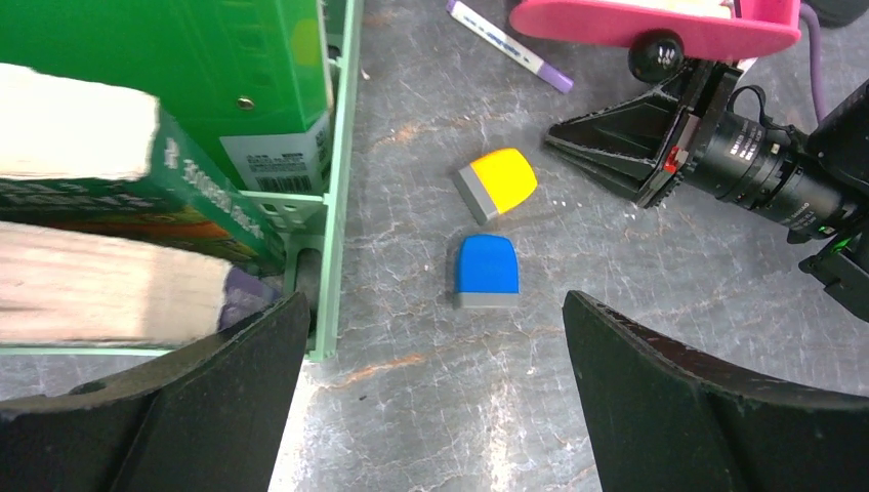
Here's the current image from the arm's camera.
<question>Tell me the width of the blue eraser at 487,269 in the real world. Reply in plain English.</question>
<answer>4.5 cm or so.</answer>
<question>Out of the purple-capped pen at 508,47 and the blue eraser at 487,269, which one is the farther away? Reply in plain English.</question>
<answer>the purple-capped pen</answer>
